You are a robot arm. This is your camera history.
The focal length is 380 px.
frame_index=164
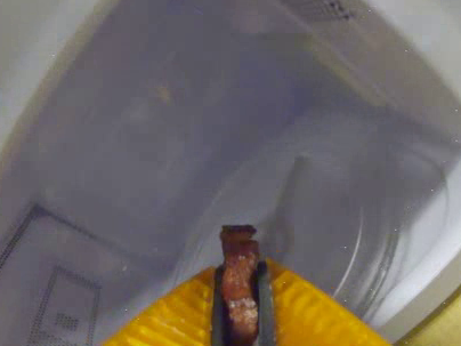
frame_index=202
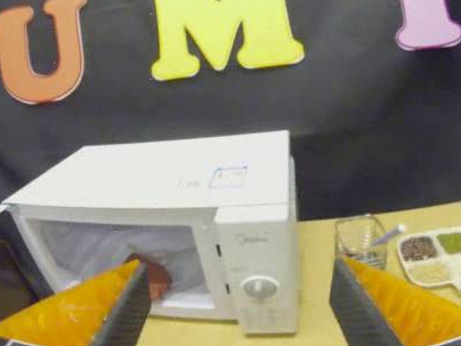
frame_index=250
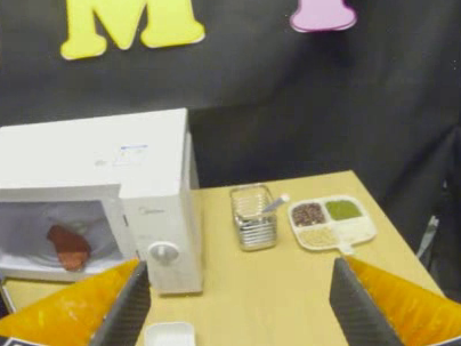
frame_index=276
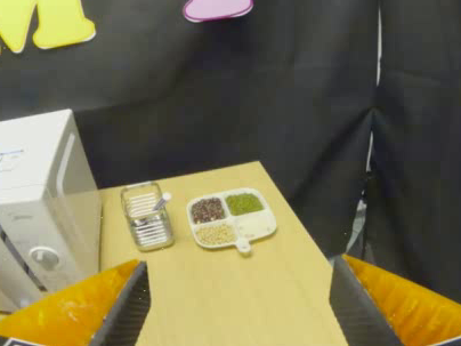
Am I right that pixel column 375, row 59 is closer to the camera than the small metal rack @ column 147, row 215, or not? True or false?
False
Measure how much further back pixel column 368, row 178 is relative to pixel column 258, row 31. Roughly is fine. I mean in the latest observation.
My estimate is 357 mm.
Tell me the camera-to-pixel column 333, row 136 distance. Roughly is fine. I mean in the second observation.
Depth: 830 mm.
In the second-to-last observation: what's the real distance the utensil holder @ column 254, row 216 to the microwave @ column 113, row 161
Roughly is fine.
Straight line: 311 mm.
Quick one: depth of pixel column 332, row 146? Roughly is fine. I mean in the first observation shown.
Close to 281 mm.
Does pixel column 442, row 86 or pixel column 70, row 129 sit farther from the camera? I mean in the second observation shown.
I think pixel column 70, row 129.
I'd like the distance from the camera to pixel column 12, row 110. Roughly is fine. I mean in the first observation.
Close to 79 mm.
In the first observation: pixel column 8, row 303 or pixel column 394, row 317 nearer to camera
Pixel column 394, row 317.
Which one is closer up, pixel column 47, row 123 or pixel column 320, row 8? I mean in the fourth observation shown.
It looks like pixel column 47, row 123 is nearer.
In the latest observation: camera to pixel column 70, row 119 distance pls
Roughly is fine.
653 mm, roughly.
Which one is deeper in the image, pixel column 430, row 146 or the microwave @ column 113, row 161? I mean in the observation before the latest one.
My answer is pixel column 430, row 146.
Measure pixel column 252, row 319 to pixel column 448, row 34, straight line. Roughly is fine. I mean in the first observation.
Around 132 mm.
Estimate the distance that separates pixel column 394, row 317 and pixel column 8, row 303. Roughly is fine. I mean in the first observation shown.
Around 261 mm.
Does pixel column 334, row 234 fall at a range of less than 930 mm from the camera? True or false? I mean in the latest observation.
False
